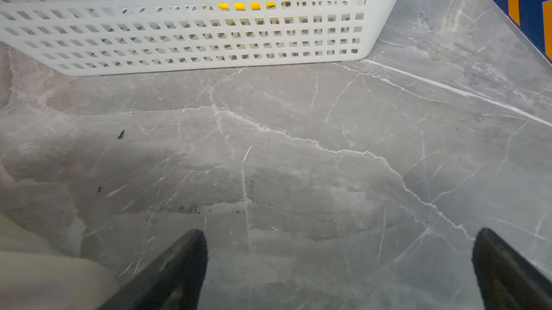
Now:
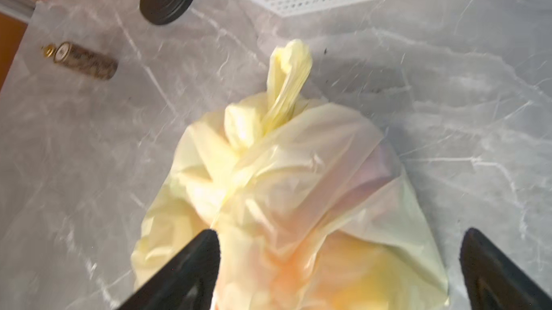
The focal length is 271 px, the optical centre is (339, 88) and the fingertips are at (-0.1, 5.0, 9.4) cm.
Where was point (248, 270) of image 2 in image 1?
out of view
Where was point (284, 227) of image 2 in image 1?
out of view
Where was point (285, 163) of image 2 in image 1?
out of view
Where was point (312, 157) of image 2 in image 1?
out of view
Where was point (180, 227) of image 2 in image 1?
out of view
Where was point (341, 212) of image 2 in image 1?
out of view
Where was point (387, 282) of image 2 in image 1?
out of view
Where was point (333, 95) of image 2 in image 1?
[100, 218]
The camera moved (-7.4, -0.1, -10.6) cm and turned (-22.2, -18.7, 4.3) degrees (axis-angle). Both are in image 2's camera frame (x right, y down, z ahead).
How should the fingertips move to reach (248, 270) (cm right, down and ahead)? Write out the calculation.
In image 1: out of view, so can't triangulate
Depth ≈ 14.9 cm
Right of the camera ≈ -5.0 cm
Down from the camera ≈ 9.4 cm
Offset = (right, down, depth) - fingertips = (-5.0, 9.4, 14.9) - (-0.1, 5.0, 9.4) = (-4.9, 4.4, 5.5) cm
If I closed now, would that point be between the fingertips? no
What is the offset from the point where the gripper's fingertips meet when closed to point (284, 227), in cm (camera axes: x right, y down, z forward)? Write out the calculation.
In image 1: out of view, so can't triangulate
Depth ≈ 16.3 cm
Right of the camera ≈ -3.3 cm
Down from the camera ≈ 7.9 cm
Offset = (right, down, depth) - fingertips = (-3.3, 7.9, 16.3) - (-0.1, 5.0, 9.4) = (-3.2, 2.9, 6.9) cm
If I closed now, would that point be between the fingertips? no
